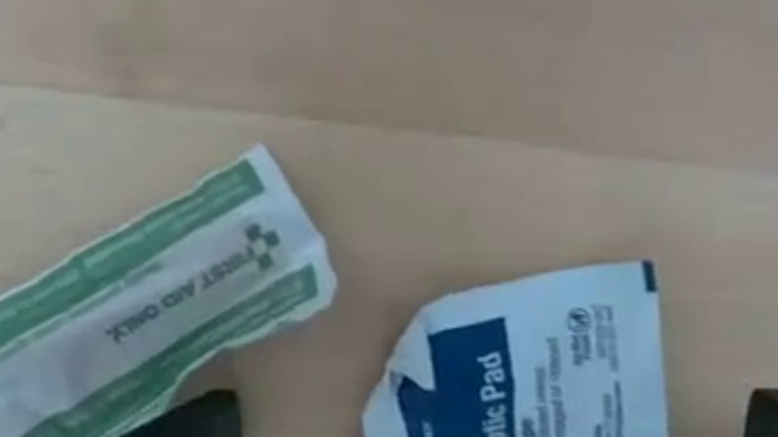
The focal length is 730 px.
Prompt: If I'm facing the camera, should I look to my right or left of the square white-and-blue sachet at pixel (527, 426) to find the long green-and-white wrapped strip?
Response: right

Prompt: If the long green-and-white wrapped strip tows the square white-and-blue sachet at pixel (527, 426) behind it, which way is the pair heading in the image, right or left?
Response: left

